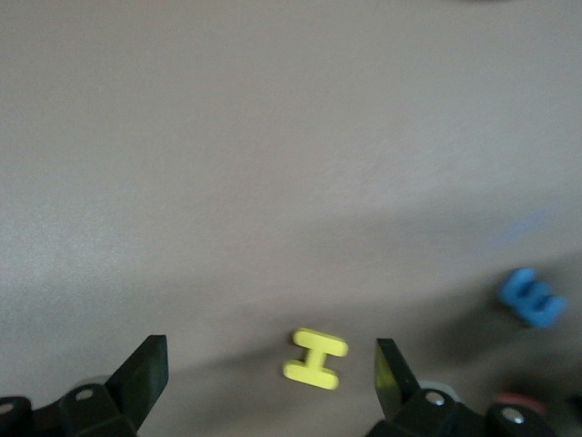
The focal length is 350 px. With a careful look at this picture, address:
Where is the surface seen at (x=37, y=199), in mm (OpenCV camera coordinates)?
(-151, -13, 206)

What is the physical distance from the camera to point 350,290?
22.0 centimetres

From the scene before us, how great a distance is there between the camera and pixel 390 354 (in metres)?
0.133

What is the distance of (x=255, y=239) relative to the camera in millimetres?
216

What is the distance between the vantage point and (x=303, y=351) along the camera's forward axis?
0.216 metres

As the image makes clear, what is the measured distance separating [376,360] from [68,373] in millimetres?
178

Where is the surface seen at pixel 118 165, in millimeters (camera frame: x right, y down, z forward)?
(-105, -34, 211)

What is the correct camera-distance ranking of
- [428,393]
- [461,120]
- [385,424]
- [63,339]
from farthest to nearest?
[461,120] > [63,339] > [428,393] > [385,424]

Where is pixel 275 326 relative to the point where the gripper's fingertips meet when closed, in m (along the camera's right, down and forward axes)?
(-0.001, 0.001, 0.051)

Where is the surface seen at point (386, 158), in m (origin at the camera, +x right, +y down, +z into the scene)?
(0.059, -0.041, 0.225)

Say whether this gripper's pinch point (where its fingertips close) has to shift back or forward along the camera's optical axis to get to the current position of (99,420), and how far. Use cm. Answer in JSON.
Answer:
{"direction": "back", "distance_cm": 7.5}

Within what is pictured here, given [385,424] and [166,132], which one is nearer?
[385,424]

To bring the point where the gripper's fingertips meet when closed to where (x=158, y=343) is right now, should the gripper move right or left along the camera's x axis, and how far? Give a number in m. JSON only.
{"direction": "left", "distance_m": 0.044}

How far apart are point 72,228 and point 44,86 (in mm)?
87

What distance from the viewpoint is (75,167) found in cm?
20.9

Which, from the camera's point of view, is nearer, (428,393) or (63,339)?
(428,393)

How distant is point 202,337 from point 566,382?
236 mm

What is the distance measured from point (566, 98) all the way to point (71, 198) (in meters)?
0.326

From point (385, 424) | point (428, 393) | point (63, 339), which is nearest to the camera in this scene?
point (385, 424)

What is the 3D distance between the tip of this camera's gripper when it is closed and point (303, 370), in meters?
0.052

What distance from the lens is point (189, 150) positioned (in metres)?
0.215

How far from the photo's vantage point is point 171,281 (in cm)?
21.1

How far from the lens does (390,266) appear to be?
22.2cm

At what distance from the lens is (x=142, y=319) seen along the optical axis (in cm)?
20.8

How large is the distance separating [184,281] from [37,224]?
0.302ft

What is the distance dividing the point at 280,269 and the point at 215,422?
9.9cm
